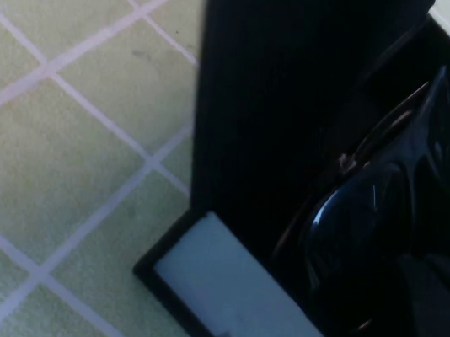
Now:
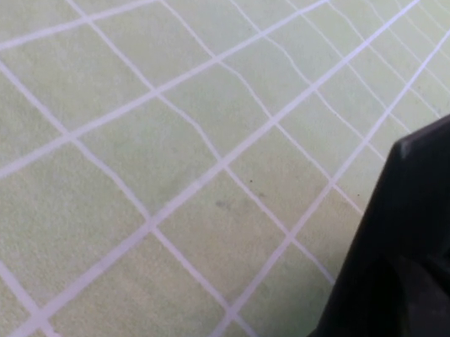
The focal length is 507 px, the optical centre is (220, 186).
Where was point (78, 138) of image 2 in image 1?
out of view
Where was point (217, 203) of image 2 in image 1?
[135, 52]
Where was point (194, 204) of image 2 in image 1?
[104, 51]
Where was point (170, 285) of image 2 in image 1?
[75, 132]
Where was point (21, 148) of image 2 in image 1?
out of view
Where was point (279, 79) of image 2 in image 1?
out of view
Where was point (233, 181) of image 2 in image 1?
[155, 31]
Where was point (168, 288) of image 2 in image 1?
[73, 135]
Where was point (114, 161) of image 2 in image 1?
[0, 2]
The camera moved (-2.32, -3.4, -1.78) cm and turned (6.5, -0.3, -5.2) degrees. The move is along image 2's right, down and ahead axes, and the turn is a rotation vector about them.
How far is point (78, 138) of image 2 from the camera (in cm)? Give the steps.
In image 1: out of view, so can't triangulate
Depth by eye ≈ 17.3 cm
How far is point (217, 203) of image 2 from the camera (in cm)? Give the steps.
In image 1: (135, 52)
Lens distortion: small
With the camera's turn undone = (135, 52) rotated by (-6.5, 0.3, 5.2) degrees = (149, 105)
Disparity in y = 105 − 203 = -98 px
Pixels from centre = 105 − 186 = -81 px
Depth = (focal length × move down − pixels from centre × move ahead) ÷ disparity = (507 × (-3.4) − (-81) × (-1.78)) ÷ (-98) = (-1723.8 − 144.18) ÷ (-98) = -1867.98 ÷ (-98) = 19.1 cm
